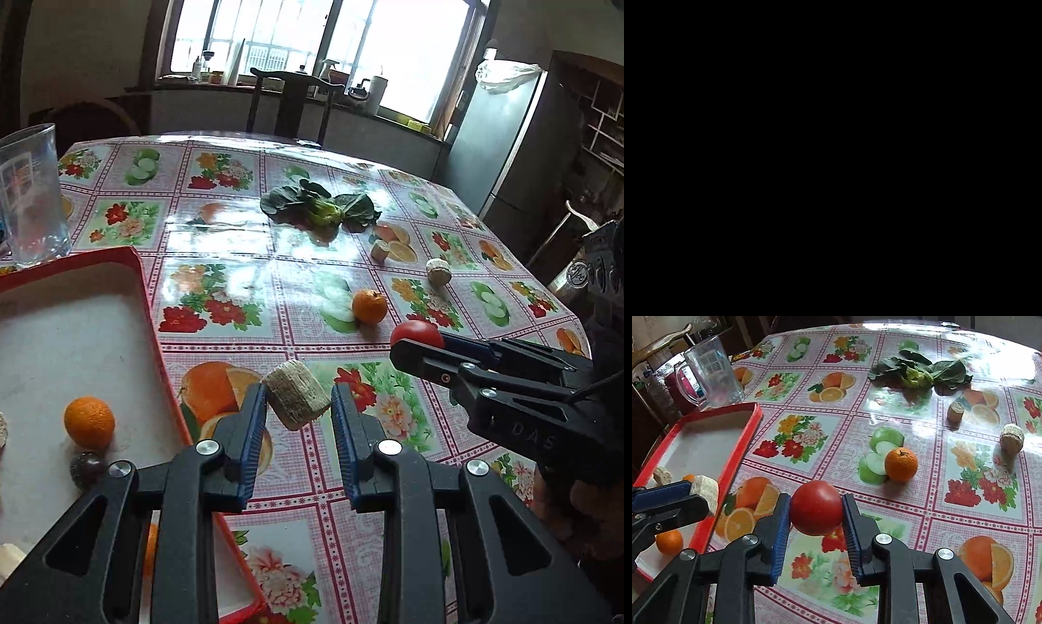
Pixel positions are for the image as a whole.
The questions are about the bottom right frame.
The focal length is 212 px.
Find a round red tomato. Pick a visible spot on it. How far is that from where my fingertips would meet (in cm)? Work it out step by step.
Where the fingertips would meet: at (816, 503), depth ≈ 12.9 cm
Round red tomato: at (817, 508), depth ≈ 10.6 cm
Forward = object depth - fingertip depth = 10.6 - 12.9 = -2.3 cm
Right of the fingertips ≈ 0.0 cm
Down from the fingertips ≈ -0.4 cm
Total distance = √(forward² + right² + down²) = √((-2.3)² + 0.0² + (-0.4)²) = 2.3 cm
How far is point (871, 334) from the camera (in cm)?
40.9
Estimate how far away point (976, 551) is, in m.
0.13
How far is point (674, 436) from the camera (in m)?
0.36
